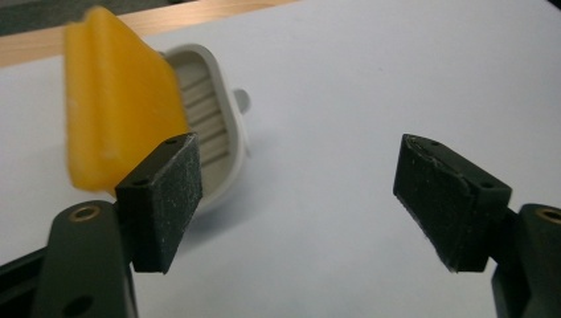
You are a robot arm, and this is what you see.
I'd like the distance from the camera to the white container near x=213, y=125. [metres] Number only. 0.201
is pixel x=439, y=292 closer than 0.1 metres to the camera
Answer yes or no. No
